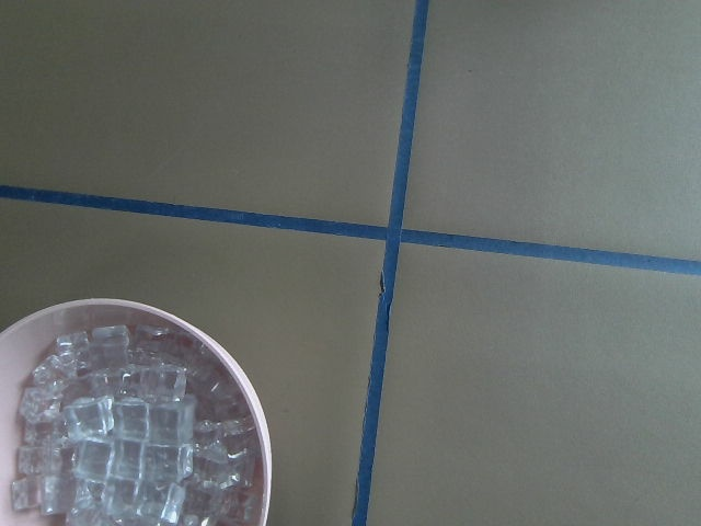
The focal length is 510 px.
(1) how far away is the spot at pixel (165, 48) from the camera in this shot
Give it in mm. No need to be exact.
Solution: Roughly 411 mm.
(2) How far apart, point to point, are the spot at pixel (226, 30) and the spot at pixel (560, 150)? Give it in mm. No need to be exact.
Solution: Roughly 279 mm.
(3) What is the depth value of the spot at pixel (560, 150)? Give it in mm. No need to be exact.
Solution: Roughly 381 mm.
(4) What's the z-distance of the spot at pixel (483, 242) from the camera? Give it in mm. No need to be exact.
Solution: Roughly 379 mm.
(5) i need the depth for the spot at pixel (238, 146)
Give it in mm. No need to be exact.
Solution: Roughly 399 mm.
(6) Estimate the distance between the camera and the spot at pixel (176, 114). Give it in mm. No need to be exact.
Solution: Roughly 405 mm.
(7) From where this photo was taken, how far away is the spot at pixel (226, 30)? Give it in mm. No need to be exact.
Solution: Roughly 408 mm.
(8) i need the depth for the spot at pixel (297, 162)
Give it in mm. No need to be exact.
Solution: Roughly 394 mm.
